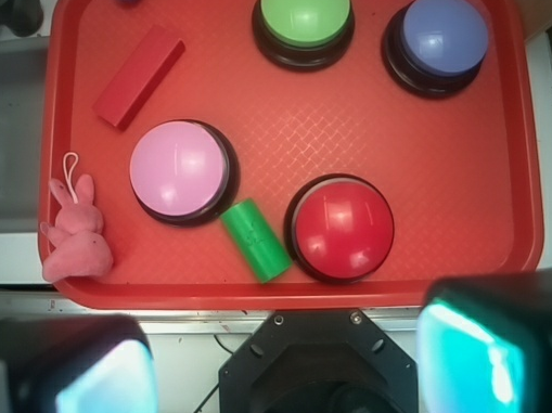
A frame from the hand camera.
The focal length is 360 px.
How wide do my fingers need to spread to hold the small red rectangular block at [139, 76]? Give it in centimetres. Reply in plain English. Side to side, the width of the small red rectangular block at [139, 76] is about 3.3 cm.
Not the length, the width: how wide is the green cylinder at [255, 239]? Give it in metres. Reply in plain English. The width across the green cylinder at [255, 239] works out to 0.029 m.
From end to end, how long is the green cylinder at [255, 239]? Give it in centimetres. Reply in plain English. Measured end to end, the green cylinder at [255, 239] is approximately 6.1 cm.
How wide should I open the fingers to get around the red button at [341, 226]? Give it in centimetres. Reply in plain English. In reality, the red button at [341, 226] is 7.7 cm wide.
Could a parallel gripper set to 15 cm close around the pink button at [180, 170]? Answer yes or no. Yes
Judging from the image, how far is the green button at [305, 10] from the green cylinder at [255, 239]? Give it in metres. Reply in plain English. Straight-line distance, the green button at [305, 10] to the green cylinder at [255, 239]: 0.180 m.
